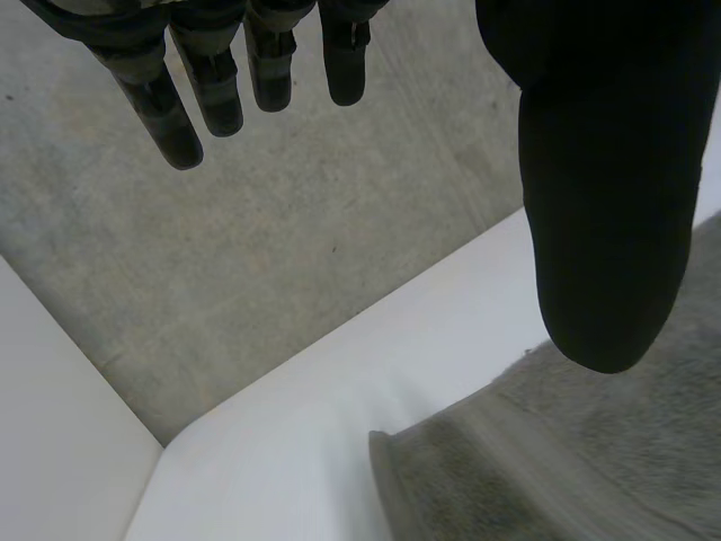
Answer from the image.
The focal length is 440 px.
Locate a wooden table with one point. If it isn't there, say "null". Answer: null
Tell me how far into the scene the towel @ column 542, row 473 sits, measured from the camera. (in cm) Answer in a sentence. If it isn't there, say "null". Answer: The depth of the towel @ column 542, row 473 is 24.1 centimetres.
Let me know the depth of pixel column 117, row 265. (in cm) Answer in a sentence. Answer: Pixel column 117, row 265 lies at roughly 58.3 centimetres from the camera.
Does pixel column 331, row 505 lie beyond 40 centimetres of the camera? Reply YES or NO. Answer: NO
